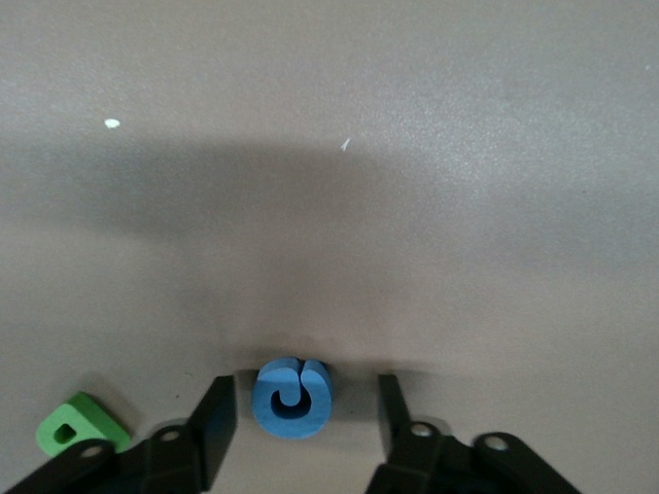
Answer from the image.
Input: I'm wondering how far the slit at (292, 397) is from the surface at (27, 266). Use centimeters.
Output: about 11.2 cm
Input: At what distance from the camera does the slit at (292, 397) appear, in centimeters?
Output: about 14.9 cm
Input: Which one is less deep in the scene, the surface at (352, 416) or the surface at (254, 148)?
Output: the surface at (254, 148)
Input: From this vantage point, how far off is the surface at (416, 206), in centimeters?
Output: about 14.1 cm
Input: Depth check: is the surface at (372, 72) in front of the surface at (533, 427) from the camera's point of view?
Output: yes
